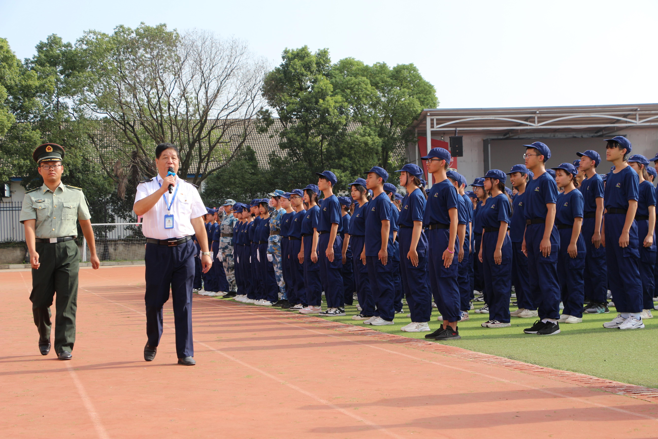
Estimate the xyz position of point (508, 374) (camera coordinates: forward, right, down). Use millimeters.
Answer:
(5203, 1495, 1292)

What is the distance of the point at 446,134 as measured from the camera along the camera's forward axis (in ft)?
92.1

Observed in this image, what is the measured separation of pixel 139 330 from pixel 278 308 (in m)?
3.42

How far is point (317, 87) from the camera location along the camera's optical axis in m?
31.9

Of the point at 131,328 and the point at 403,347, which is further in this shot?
the point at 131,328

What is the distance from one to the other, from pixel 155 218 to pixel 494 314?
4.52 m

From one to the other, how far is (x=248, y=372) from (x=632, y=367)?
3.27m

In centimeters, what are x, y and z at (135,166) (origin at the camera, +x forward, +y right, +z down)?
(3525, -1091, -299)

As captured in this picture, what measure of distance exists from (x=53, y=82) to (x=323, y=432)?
110 feet

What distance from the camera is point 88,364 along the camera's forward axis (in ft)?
19.5

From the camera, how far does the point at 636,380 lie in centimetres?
484

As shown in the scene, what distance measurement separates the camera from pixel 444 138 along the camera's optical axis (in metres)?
28.0

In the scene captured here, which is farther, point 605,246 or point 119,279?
point 119,279

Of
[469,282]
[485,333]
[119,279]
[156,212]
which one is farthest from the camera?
[119,279]

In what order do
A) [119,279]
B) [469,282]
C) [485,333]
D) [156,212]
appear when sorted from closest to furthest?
1. [156,212]
2. [485,333]
3. [469,282]
4. [119,279]

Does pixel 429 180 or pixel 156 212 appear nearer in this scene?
pixel 156 212

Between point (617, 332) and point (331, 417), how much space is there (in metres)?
4.50

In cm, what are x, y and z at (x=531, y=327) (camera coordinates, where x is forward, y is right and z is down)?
(742, 241, 129)

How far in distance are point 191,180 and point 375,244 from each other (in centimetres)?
3021

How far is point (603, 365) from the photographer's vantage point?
5.38 metres

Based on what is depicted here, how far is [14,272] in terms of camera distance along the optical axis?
27.5 metres

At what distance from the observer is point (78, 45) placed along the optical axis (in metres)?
34.4

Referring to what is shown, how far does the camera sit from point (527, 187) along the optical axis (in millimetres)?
7785
